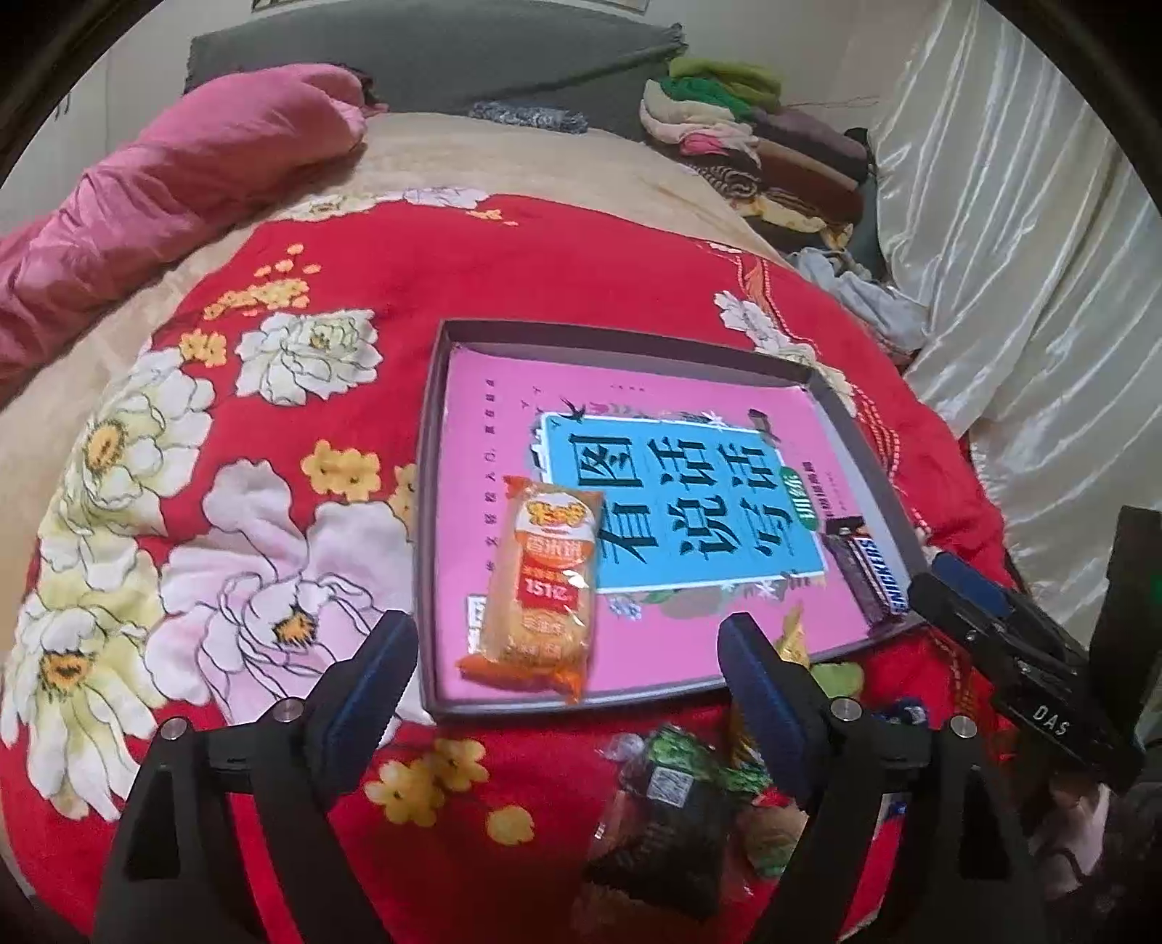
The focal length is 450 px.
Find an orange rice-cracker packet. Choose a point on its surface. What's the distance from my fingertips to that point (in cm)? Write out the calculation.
Where the fingertips would meet: at (571, 614), depth ≈ 13.1 cm
Orange rice-cracker packet: at (538, 608), depth ≈ 16.9 cm
Ahead = object depth - fingertip depth = 16.9 - 13.1 = 3.8 cm
Right of the fingertips ≈ -1.3 cm
Down from the fingertips ≈ 0.8 cm
Distance = √(ahead² + right² + down²) = √(3.8² + (-1.3)² + 0.8²) = 4.1 cm
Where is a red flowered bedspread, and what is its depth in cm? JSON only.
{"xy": [224, 545], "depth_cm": 17.4}
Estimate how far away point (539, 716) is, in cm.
15.4
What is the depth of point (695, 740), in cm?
15.1
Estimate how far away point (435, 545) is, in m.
0.200
